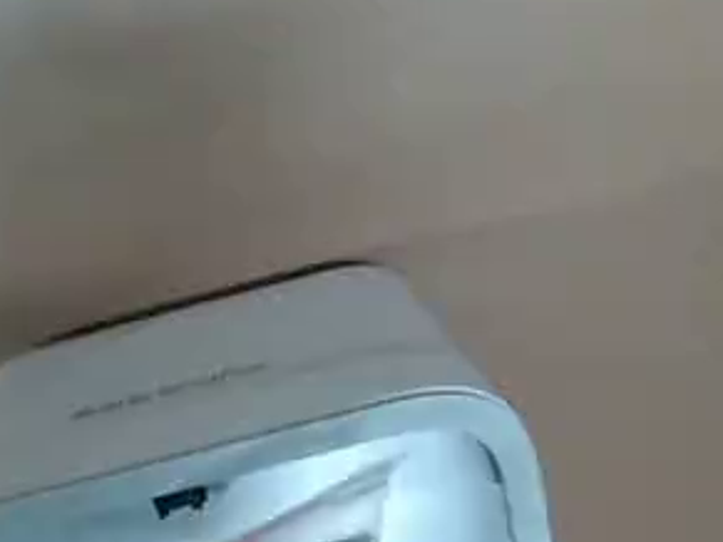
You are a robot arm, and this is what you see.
| closer: the point at x=137, y=1 or the point at x=363, y=416 | the point at x=363, y=416 |
| viewer distance to the point at x=441, y=451 | 31.1 cm |
| the bin at x=197, y=418 distance from viewpoint | 20.8 cm |
| the point at x=341, y=359 camera distance | 22.3 cm |
| the point at x=21, y=33 depth value | 27.4 cm |
| the point at x=50, y=528 depth from viewpoint | 19.0 cm |
| distance from the bin at x=197, y=418 to the point at x=560, y=533 | 18.9 cm |
